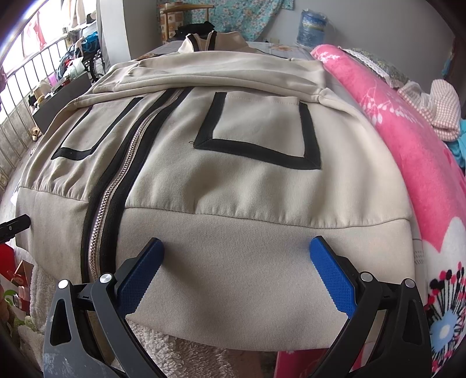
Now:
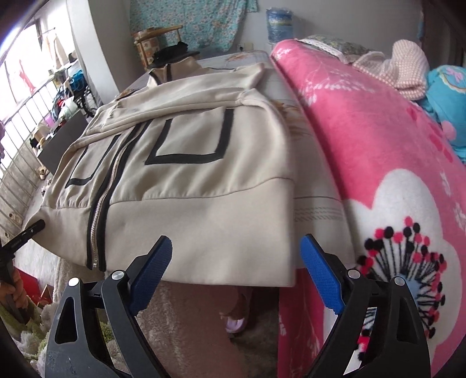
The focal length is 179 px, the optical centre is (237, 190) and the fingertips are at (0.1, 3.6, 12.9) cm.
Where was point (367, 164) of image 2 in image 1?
[439, 208]
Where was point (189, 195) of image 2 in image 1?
[290, 221]
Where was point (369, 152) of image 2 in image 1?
[440, 196]
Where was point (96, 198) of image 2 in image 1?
[99, 188]
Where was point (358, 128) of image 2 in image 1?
[429, 168]
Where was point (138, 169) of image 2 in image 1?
[184, 153]
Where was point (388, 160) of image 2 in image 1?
[451, 208]
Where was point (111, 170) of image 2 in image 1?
[128, 145]
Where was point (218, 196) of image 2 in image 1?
[330, 228]
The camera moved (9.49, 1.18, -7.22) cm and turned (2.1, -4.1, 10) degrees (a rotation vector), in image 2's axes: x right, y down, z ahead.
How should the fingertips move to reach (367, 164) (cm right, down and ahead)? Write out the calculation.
Same point in image 1: (439, 208)
Lens distortion: too large to triangulate
Depth ~ 15.7 cm
Right of the camera ~ 14.2 cm
Down from the camera ~ -2.9 cm
Offset = (right, down, depth) - fingertips = (14.2, -2.9, 15.7) - (0.1, 3.6, 12.9) = (14.1, -6.5, 2.8) cm
If I closed now, would that point be between the fingertips? no
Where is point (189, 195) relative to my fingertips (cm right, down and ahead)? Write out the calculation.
Same point in image 1: (290, 221)
Lens distortion: small
Without the rotation = (290, 221) rotated by (-2.1, 4.1, -10) degrees = (310, 217)
Shift in x = 310 - 189 = 121 px
Pixels from centre = 310 - 237 = 73 px
Depth = (focal length * move right - pixels from centre * move ahead) / shift = (179 * 9.49 - 73 * (-7.22)) / 121 = (1698.71 - (-527.06)) / 121 = 2225.77 / 121 = 18.4 cm
Right of the camera ~ -5.1 cm
Down from the camera ~ 0.5 cm
Offset = (right, down, depth) - fingertips = (-5.1, 0.5, 18.4) - (0.1, 3.6, 12.9) = (-5.2, -3.1, 5.5) cm
If I closed now, would that point be between the fingertips? no
